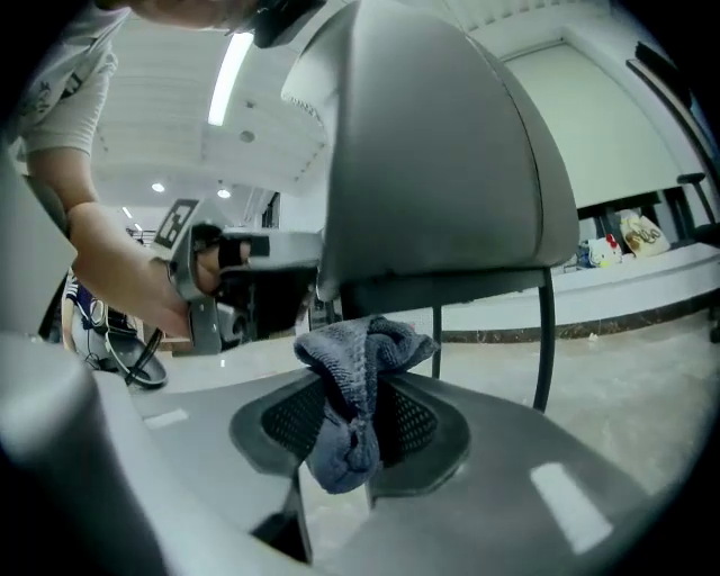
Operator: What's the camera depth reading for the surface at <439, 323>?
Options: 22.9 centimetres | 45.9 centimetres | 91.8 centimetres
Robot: 45.9 centimetres
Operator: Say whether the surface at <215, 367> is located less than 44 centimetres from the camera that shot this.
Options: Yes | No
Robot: No
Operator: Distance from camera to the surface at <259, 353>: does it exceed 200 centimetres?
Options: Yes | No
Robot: No
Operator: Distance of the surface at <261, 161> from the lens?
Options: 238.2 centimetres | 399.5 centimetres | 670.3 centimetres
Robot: 238.2 centimetres
